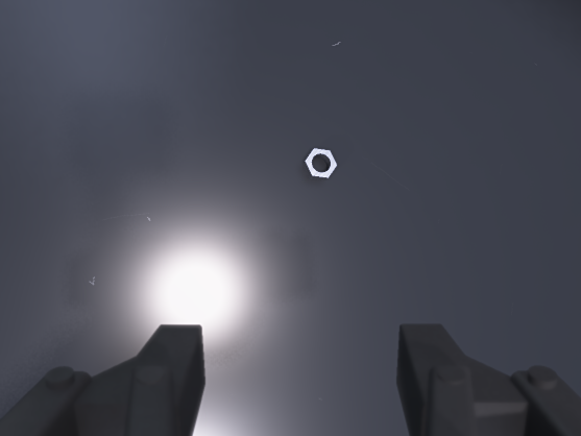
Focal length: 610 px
1. Camera-wise, the surface at (173,256) or the surface at (463,143), which is closer?
the surface at (173,256)
2. distance from camera to the nut @ (323,156)?
27.9 cm
3. How far away from the viewer does the surface at (499,293) sit?
28.9 cm
4. Looking at this photo, what's the depth of the surface at (37,161)?
25.6 cm
